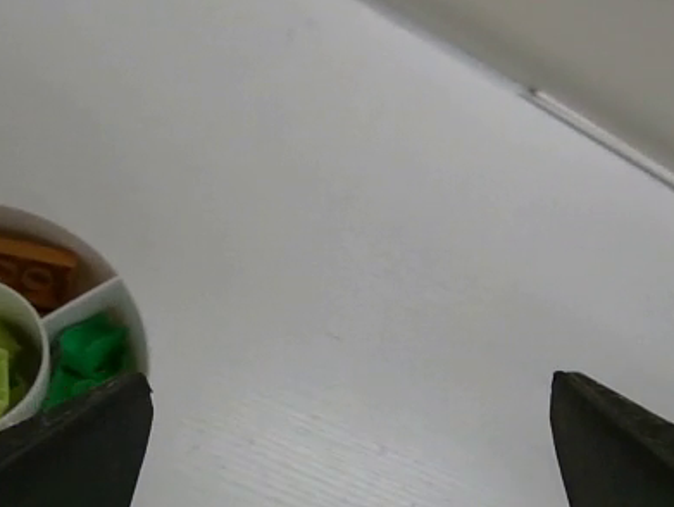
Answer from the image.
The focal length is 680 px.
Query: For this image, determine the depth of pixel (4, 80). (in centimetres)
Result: 42.7 cm
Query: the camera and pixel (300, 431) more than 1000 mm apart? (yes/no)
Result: no
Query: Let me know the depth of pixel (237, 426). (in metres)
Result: 0.405 m
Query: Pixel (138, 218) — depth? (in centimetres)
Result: 42.8 cm
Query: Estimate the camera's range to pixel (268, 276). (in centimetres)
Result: 44.7 cm
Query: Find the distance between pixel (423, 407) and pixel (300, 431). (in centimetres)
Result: 9.0 cm
